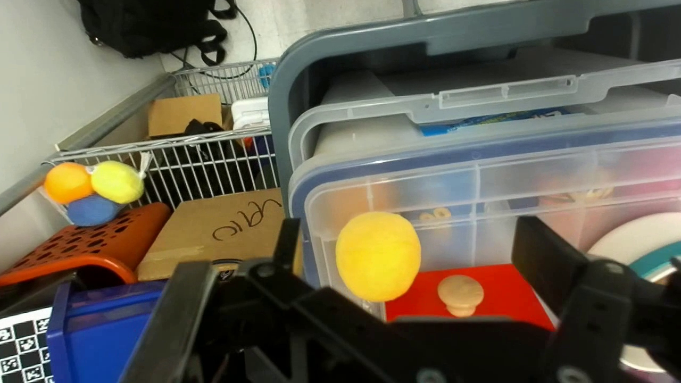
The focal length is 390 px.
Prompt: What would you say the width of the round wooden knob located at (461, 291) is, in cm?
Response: about 3.5 centimeters

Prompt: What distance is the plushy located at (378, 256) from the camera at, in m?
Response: about 0.276 meters

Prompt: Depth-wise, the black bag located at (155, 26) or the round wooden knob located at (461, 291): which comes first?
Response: the round wooden knob

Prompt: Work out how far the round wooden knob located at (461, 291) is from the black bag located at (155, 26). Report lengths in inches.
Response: about 39.5 inches

